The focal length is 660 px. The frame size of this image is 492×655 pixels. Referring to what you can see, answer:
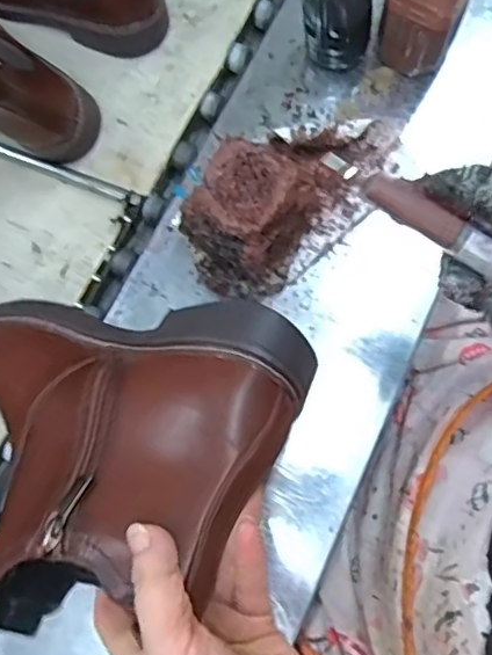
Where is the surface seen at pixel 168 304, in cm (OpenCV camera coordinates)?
(-6.2, -1.9, 52.6)

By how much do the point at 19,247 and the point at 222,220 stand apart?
0.222m

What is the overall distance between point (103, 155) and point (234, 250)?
0.213m

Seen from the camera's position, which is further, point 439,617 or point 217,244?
point 217,244

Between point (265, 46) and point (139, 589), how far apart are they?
18.85 inches

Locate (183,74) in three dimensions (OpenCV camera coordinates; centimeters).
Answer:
(-5.9, -24.0, 61.1)

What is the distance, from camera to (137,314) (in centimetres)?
52.3

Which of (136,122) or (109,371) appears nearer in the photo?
(109,371)

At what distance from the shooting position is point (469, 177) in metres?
0.344

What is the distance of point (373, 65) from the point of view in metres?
0.581

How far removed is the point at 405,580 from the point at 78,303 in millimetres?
328

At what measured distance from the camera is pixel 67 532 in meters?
0.303

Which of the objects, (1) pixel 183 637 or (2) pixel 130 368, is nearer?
(1) pixel 183 637

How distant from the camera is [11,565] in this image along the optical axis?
30.9 cm

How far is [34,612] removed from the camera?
1.063 feet

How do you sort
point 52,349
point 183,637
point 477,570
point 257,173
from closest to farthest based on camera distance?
1. point 183,637
2. point 477,570
3. point 52,349
4. point 257,173

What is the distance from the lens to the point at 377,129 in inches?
21.23

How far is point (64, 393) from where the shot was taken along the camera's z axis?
36.9 centimetres

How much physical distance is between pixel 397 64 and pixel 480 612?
1.430 feet

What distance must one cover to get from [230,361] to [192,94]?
13.99 inches

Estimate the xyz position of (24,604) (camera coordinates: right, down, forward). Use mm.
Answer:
(-106, 132, 324)

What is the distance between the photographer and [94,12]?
1.890 ft

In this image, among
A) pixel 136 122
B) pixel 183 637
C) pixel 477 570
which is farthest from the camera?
pixel 136 122
